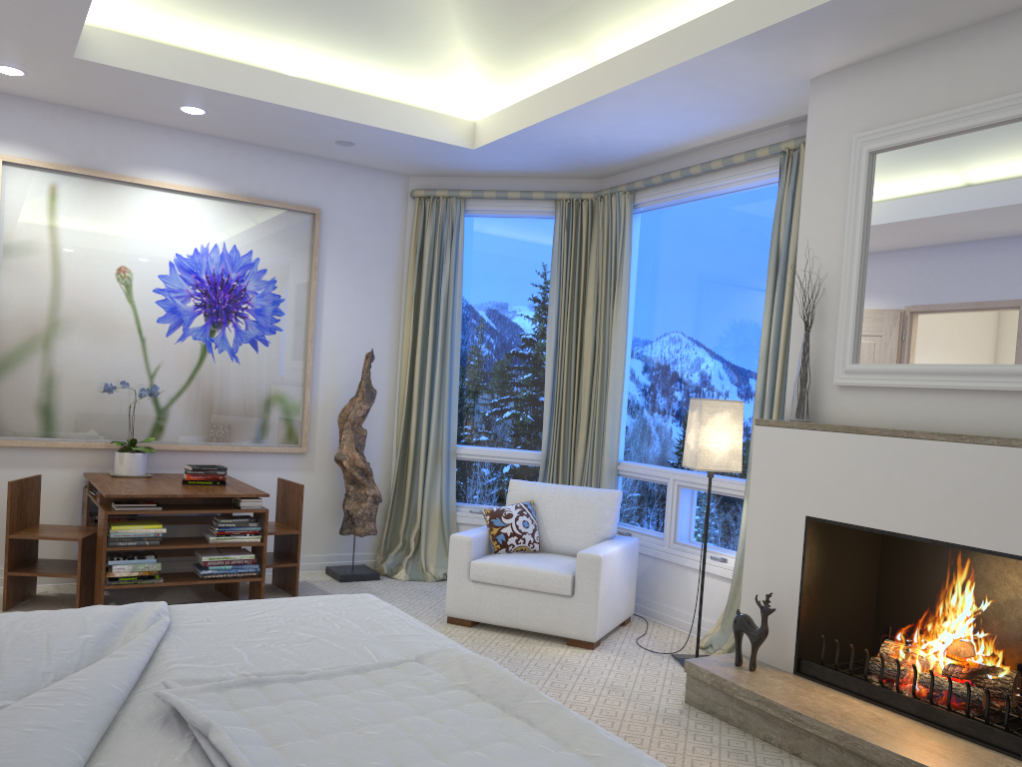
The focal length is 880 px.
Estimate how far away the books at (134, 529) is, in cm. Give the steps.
Edge pixels: (109, 529), (165, 528)
True size: about 26.4 cm
Size in the image = sqrt((165 - 109)^2 + (529 - 528)^2) = 56 px
Depth = focal length * true size / size in the image = 880 * 26.4 / 56 = 414.9 cm
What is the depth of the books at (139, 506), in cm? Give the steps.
Edge pixels: (111, 506), (161, 507)
True size: about 23.7 cm
Size in the image = sqrt((161 - 111)^2 + (507 - 506)^2) = 50 px
Depth = focal length * true size / size in the image = 880 * 23.7 / 50 = 417.1 cm
